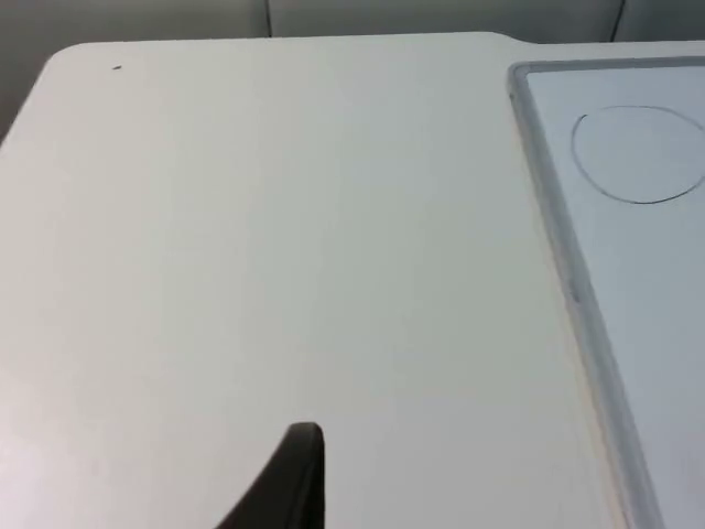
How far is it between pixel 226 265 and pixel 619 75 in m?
0.433

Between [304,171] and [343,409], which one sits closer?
[343,409]

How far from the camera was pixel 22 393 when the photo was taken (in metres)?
0.449

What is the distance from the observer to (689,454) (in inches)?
16.13

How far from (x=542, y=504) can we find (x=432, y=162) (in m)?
0.314

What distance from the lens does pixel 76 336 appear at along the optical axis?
48.0 centimetres

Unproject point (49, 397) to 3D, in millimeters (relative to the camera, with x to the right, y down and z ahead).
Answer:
(-202, 79, 447)

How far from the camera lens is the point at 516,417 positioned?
0.433 m

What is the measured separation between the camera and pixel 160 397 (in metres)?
0.446

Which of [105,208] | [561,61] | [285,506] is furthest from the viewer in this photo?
[561,61]

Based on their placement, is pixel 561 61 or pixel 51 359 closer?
pixel 51 359

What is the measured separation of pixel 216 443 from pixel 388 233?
21.6 cm

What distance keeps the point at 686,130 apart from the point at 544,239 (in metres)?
0.193

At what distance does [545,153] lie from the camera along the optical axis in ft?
1.959

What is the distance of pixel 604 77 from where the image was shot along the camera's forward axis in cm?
66.9

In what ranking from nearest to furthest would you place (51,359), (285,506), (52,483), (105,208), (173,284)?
(285,506), (52,483), (51,359), (173,284), (105,208)

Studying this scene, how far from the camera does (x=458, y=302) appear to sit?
0.495 m

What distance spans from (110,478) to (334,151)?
0.337 meters

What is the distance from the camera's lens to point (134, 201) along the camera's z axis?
22.60 inches

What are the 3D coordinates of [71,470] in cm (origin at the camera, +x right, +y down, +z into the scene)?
(-17.3, 11.7, 41.3)

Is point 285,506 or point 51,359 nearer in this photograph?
point 285,506

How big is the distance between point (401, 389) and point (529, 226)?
187 millimetres

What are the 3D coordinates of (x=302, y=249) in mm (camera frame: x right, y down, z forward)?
(-43, -22, 533)
